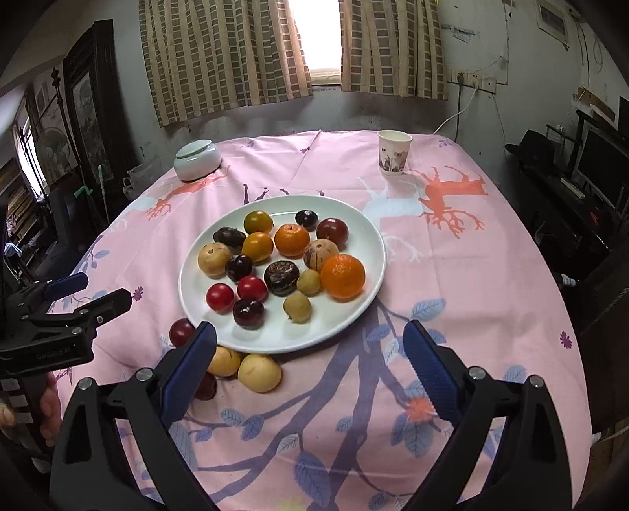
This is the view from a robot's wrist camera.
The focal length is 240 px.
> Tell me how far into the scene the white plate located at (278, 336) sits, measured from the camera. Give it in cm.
23.5 cm
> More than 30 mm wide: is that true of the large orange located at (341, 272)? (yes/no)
yes
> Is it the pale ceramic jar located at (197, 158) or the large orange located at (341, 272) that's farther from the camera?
the pale ceramic jar
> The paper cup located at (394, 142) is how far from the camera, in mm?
407 mm
